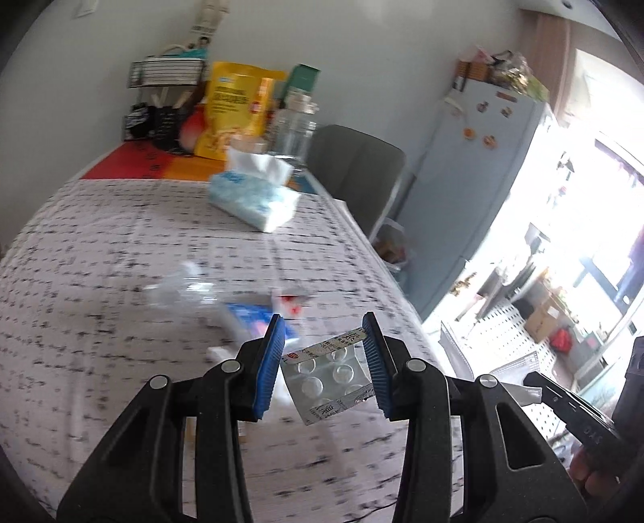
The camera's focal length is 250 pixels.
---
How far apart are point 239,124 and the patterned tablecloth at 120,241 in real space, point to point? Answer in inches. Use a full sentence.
The distance separating point 239,124 and the patterned tablecloth at 120,241 is roughly 18.2 inches.

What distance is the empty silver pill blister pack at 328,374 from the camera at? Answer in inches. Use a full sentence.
In this image, the depth of the empty silver pill blister pack at 328,374 is roughly 4.1 inches.

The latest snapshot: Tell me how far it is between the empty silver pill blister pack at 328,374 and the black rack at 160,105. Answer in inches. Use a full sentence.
Measured point to point, the empty silver pill blister pack at 328,374 and the black rack at 160,105 are 34.6 inches apart.

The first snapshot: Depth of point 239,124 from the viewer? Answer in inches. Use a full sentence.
The estimated depth of point 239,124 from the camera is 22.5 inches.

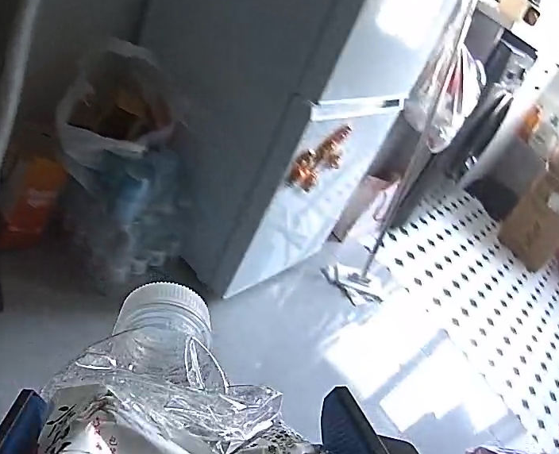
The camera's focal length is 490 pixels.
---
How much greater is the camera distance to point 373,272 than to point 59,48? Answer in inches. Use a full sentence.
The range offset of point 373,272 beyond point 59,48 is 24.4 inches.

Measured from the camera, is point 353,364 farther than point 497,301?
No.

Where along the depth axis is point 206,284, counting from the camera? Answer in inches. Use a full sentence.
From the lens, point 206,284 is about 48.7 inches away.

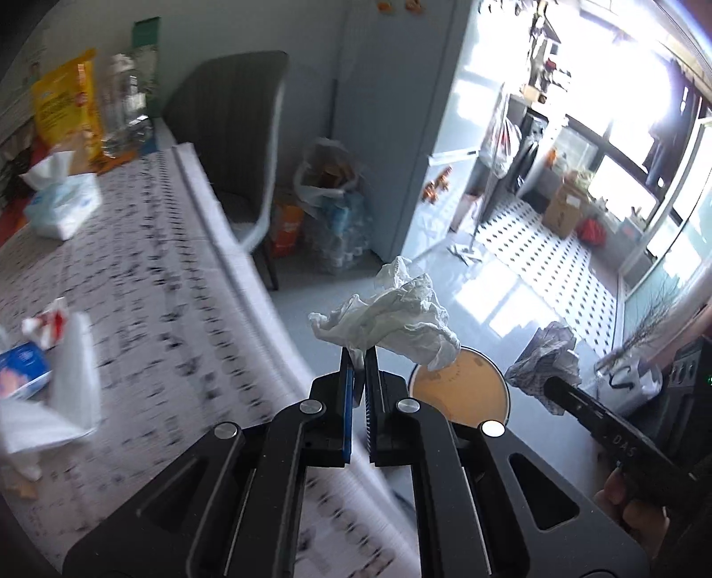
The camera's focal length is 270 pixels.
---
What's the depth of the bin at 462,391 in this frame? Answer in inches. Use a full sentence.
Relative to the camera, the bin at 462,391 sits at a depth of 24.6 inches.

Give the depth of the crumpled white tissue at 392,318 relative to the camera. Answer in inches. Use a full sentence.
Measured from the camera, the crumpled white tissue at 392,318 is 4.4 inches away.

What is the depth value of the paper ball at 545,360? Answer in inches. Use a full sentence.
From the lens, the paper ball at 545,360 is about 7.2 inches away.

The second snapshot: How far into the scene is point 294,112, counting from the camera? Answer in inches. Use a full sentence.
The picture puts point 294,112 at a depth of 36.6 inches.

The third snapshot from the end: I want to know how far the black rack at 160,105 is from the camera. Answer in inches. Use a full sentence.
The black rack at 160,105 appears at a camera distance of 21.9 inches.

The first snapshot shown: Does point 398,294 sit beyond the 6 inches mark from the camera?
Yes.

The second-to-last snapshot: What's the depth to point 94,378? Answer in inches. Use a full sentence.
The estimated depth of point 94,378 from the camera is 4.2 inches.

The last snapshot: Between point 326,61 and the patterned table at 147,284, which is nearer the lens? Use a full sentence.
Depth-wise, of the patterned table at 147,284 and point 326,61, the nearer is the patterned table at 147,284.

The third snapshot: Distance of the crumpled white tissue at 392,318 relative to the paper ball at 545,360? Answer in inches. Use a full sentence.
A string stretched from the paper ball at 545,360 to the crumpled white tissue at 392,318 would measure 6.6 inches.

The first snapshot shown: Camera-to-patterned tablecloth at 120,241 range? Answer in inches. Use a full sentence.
From where the picture was taken, the patterned tablecloth at 120,241 is about 10.4 inches away.

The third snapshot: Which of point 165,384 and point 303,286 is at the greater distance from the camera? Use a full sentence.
In terms of distance to the camera, between point 165,384 and point 303,286 the larger belongs to point 303,286.

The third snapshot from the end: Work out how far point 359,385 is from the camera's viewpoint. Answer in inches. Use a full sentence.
The depth of point 359,385 is 4.1 inches.

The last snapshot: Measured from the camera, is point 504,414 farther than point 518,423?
No.

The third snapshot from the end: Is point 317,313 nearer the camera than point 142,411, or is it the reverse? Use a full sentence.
For point 317,313 versus point 142,411, closer to the camera is point 142,411.

